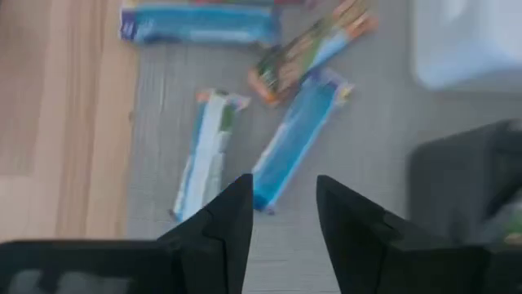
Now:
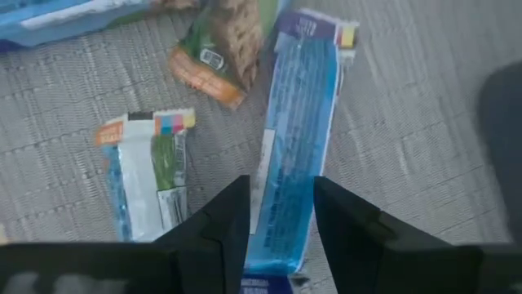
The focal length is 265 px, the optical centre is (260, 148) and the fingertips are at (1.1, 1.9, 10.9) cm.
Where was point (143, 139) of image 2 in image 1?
[219, 105]
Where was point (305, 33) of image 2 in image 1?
[322, 82]
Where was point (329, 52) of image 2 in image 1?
[329, 95]
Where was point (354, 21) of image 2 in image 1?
[352, 84]
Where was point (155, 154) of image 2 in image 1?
[222, 114]
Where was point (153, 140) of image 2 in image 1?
[224, 107]
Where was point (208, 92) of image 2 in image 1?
[260, 94]
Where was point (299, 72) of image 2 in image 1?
[309, 100]
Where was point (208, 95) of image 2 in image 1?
[260, 95]
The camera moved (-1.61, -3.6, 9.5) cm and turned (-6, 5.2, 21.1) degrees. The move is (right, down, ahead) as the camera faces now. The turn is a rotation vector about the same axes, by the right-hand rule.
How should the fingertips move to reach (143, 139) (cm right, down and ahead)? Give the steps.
In image 1: (219, 105)
Lens distortion: small
Without the rotation = (219, 105) rotated by (6, -5.2, -21.1) degrees = (175, 98)
Disparity in y = 98 - 139 = -41 px
Pixels from centre = 98 - 148 = -50 px
Depth = (focal length × move down - pixels from centre × move ahead) / disparity = (265 × (-3.6) - (-50) × 9.5) / (-41) = (-954 - (-475)) / (-41) = -479 / (-41) = 11.7 cm
Right of the camera = (x - centre x) × depth / focal length = (143 - 260) × 11.7 / 265 = -5.2 cm
Down from the camera = (y - centre y) × depth / focal length = (139 - 148) × 11.7 / 265 = -0.4 cm
Offset = (right, down, depth) - fingertips = (-5.2, -0.4, 11.7) - (1.1, 1.9, 10.9) = (-6.3, -2.3, 0.8) cm
Would closing now pinch that exact spot? no
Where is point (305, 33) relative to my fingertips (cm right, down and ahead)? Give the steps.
In image 1: (322, 82)
Lens distortion: small
Without the rotation = (322, 82) rotated by (6, -5.2, -21.1) degrees = (266, 39)
Disparity in x = 266 - 305 = -39 px
Pixels from centre = 266 - 260 = 6 px
Depth = (focal length × move right - pixels from centre × move ahead) / disparity = (265 × (-1.61) - 6 × 9.5) / (-39) = (-426.65 - 57) / (-39) = -483.65 / (-39) = 12.4 cm
Right of the camera = (x - centre x) × depth / focal length = (305 - 260) × 12.4 / 265 = 2.1 cm
Down from the camera = (y - centre y) × depth / focal length = (33 - 148) × 12.4 / 265 = -5.4 cm
Offset = (right, down, depth) - fingertips = (2.1, -5.4, 12.4) - (1.1, 1.9, 10.9) = (1.0, -7.3, 1.5) cm
Would closing now pinch that exact spot? no
